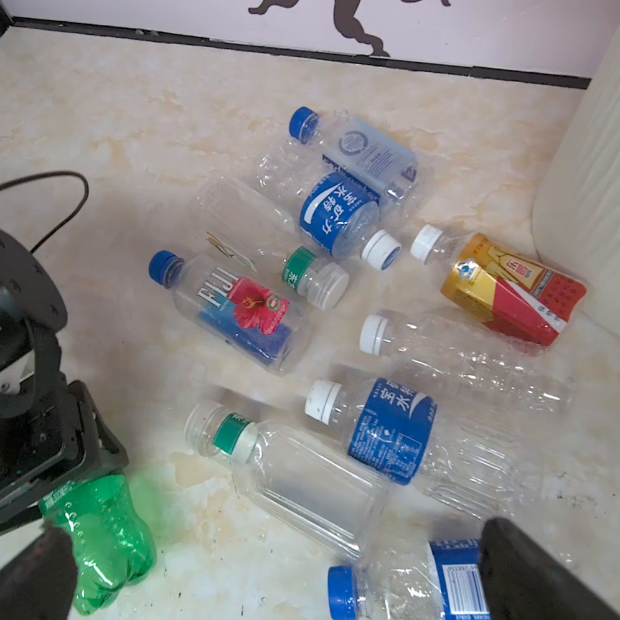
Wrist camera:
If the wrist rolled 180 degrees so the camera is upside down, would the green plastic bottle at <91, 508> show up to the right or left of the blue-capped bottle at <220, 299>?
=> Right
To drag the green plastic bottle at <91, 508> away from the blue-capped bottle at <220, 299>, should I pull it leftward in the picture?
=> Yes
